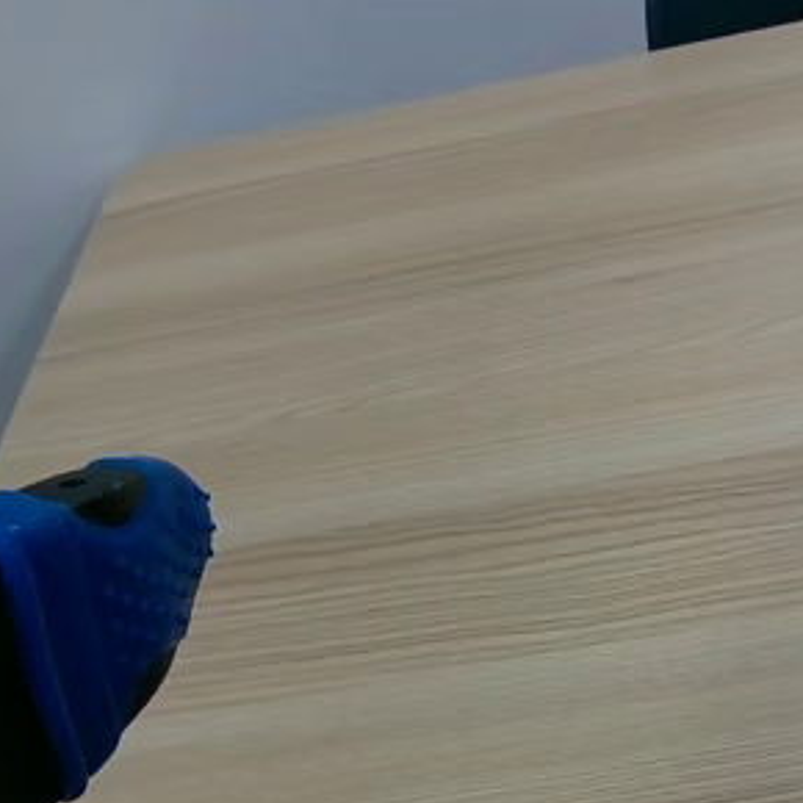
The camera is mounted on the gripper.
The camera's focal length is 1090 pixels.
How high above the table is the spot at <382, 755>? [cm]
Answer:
0 cm
